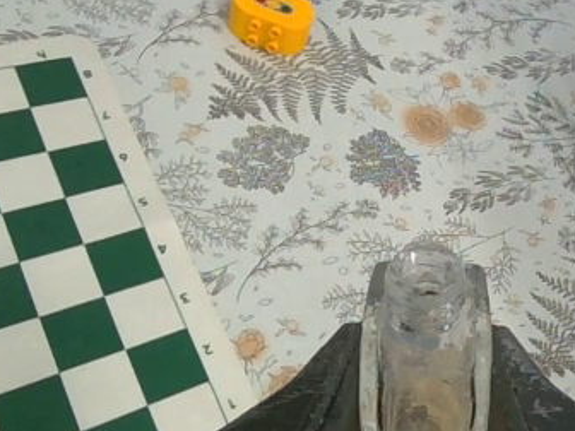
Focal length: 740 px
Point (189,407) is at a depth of 0.44 m.
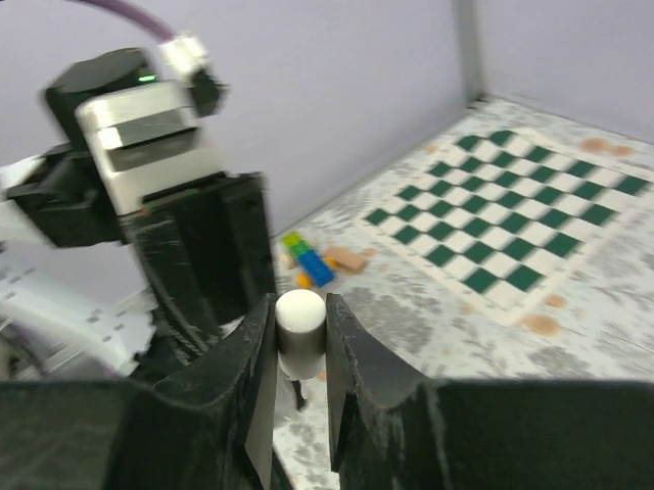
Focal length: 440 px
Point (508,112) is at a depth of 0.86 m.
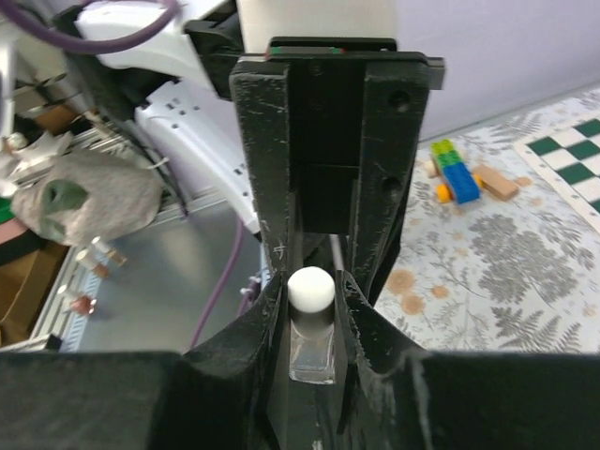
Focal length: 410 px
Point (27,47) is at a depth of 0.64 m.
